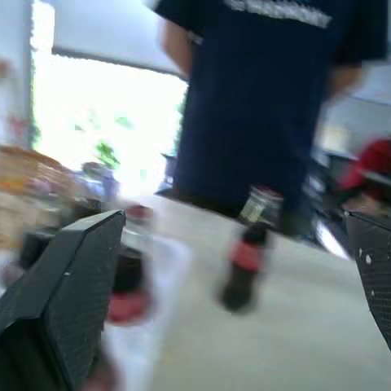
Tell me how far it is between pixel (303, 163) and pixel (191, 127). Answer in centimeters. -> 31.3 centimeters
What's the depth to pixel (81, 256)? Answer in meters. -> 0.072 meters
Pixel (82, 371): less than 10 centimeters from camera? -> yes
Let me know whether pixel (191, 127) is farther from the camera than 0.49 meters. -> yes
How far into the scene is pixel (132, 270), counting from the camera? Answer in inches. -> 10.6 inches
